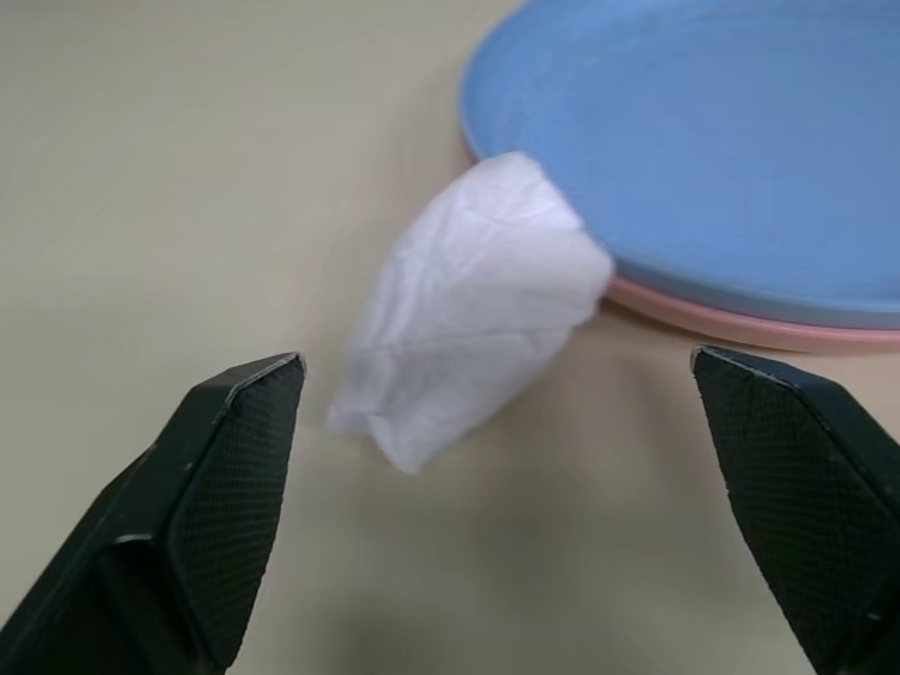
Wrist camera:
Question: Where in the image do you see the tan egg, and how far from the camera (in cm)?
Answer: No tan egg in view

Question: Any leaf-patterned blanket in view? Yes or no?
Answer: No

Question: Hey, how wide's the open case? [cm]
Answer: No open case visible

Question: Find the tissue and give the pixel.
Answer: (473, 308)

